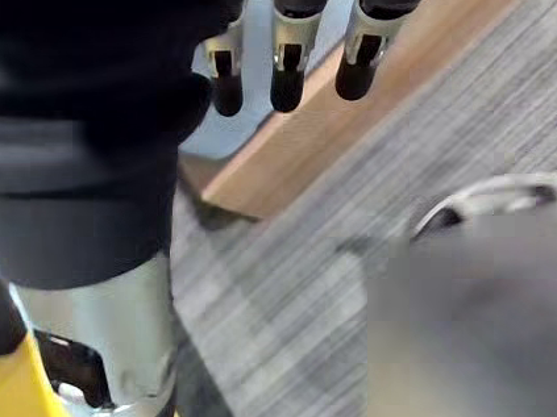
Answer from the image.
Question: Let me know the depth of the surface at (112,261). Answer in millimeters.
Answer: 64 mm

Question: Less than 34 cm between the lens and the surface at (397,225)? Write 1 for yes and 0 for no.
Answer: 0

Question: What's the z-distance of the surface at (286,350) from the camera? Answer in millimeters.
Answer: 634 mm

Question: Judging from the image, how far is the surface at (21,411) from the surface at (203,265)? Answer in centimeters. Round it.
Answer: 34 cm

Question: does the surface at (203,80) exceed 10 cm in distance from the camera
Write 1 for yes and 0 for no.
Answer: 0

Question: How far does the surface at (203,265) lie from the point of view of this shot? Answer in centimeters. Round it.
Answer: 72 cm

